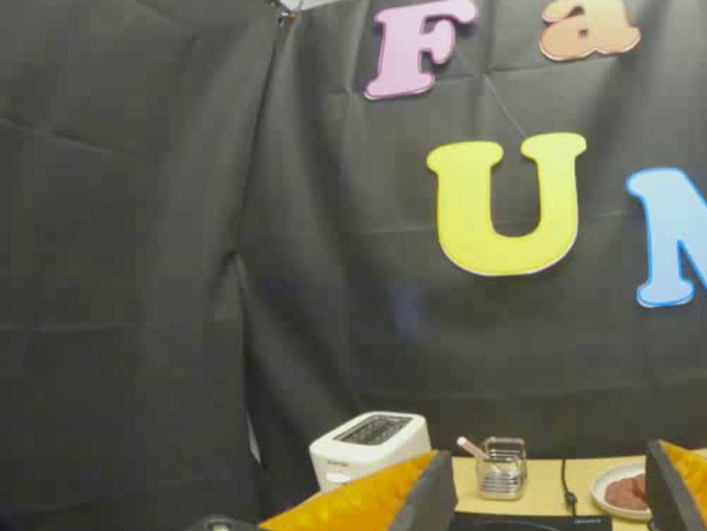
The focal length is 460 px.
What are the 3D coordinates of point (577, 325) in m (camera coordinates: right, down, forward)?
(0.442, 0.146, 0.821)

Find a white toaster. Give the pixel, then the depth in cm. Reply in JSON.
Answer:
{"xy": [366, 445], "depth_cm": 66.1}

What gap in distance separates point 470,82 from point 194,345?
0.95 metres

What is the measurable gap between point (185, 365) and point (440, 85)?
948mm

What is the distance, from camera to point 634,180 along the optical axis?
0.78 meters

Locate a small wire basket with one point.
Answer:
(501, 468)

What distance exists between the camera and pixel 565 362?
0.83m

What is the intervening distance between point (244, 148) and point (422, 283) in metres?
0.65

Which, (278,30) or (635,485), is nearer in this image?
(635,485)

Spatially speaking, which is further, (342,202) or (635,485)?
(342,202)

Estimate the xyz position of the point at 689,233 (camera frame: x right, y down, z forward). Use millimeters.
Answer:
(664, -66, 718)

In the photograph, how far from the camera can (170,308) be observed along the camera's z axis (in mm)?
970

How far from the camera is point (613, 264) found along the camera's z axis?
0.79 metres

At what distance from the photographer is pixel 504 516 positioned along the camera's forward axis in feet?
1.75

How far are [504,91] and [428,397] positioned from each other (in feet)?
2.66

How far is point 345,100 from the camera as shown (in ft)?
3.70

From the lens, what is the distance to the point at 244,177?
3.940 feet

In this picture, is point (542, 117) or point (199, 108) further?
point (199, 108)

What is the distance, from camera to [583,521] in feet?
1.52
